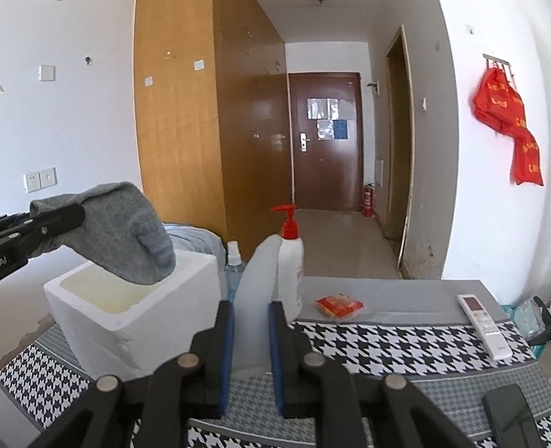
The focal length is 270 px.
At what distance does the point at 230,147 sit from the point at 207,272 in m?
1.384

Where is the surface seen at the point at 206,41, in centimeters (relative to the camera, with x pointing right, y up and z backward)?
(-36.2, 104.5, -123.3)

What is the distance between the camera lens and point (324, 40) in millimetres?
3172

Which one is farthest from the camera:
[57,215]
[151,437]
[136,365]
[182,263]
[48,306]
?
[48,306]

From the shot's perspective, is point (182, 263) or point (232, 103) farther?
point (232, 103)

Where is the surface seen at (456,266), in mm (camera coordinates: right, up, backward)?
(1003, -213, -1219)

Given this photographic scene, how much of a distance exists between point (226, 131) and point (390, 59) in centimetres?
195.8

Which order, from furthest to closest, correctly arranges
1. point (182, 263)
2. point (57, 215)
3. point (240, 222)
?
point (240, 222) > point (182, 263) > point (57, 215)

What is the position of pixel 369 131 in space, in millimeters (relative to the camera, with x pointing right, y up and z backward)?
(1334, 1309, -3468)

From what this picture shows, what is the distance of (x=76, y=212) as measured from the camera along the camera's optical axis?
15.5 centimetres

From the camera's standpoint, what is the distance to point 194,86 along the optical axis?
1.333m

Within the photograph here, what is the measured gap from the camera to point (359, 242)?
2.730 meters

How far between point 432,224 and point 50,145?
83.50 inches

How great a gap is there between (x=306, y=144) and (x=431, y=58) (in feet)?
8.489

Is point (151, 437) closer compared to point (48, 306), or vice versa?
point (151, 437)

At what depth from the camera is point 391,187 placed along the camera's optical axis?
8.506 feet

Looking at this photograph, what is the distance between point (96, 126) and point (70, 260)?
28.80 inches

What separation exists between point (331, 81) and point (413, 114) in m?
2.029

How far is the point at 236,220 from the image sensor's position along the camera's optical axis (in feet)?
5.681

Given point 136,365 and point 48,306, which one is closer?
point 136,365

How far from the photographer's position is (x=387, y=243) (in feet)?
8.777

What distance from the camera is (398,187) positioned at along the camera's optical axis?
255.5cm

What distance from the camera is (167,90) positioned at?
1364 mm
